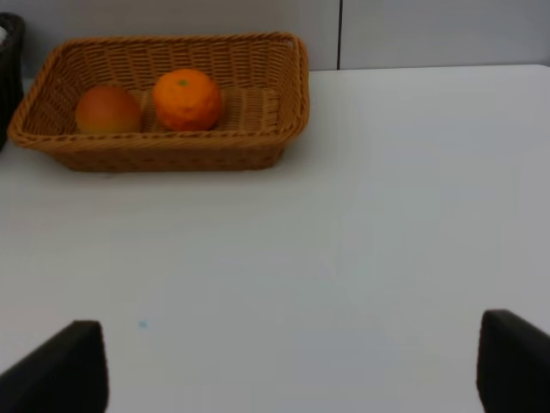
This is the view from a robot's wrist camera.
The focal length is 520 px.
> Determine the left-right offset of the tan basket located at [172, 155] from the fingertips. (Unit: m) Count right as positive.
-0.096
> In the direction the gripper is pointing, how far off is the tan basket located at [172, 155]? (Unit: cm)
41.4
